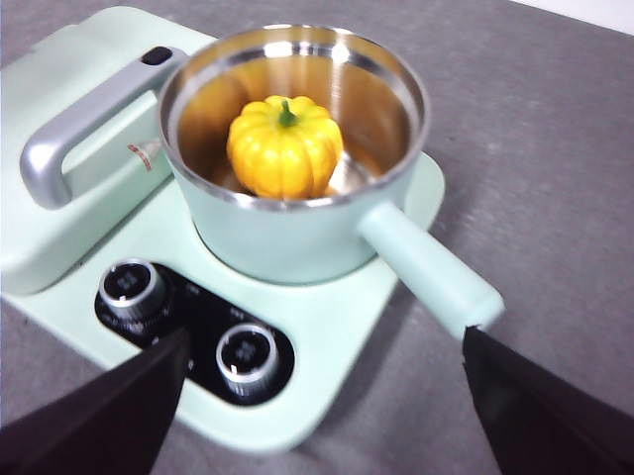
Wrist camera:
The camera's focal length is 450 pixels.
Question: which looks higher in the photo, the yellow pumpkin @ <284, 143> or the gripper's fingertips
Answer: the yellow pumpkin @ <284, 143>

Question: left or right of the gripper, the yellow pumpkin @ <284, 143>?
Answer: left

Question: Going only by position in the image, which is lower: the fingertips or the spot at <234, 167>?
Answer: the fingertips

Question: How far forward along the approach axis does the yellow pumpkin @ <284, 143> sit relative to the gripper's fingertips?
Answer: around 7.5 inches

